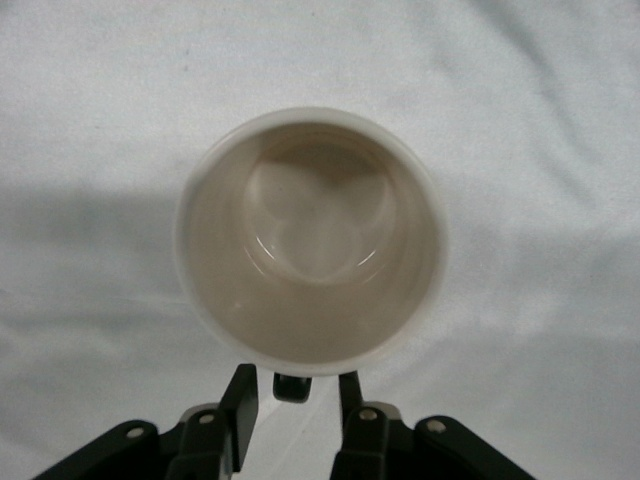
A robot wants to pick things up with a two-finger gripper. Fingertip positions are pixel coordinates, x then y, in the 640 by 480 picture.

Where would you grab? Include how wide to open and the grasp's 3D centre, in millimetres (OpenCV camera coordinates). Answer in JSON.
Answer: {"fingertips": [[246, 370], [252, 258]], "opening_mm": 53, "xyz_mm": [-33, 34, 176]}

